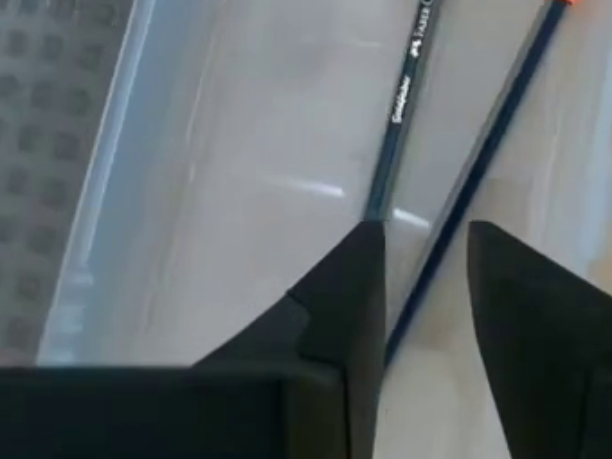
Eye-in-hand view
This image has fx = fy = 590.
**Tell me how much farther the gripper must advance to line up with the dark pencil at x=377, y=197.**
Roughly 63 mm

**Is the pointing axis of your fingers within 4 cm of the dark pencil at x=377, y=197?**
Yep

